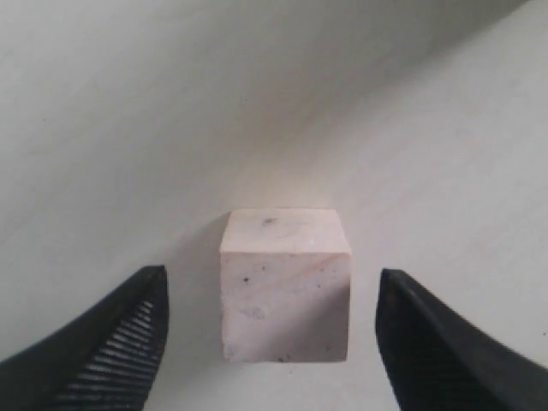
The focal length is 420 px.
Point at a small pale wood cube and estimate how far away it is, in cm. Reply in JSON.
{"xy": [286, 257], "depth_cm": 12.6}
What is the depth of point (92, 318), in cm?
8.6
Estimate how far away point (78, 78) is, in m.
0.151
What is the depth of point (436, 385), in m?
0.083
